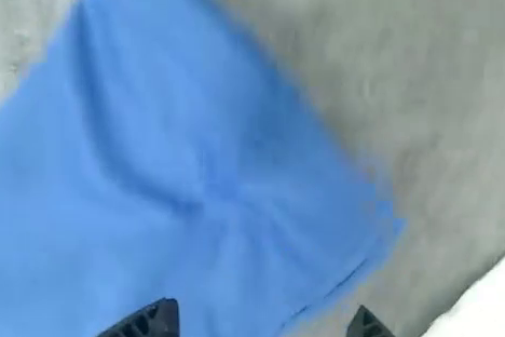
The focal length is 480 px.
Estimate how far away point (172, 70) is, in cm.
19.6
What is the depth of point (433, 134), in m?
0.199
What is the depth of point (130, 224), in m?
0.212
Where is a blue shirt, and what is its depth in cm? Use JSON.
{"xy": [172, 192], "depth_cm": 20.8}
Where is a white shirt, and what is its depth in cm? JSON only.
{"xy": [494, 334], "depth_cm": 20.0}
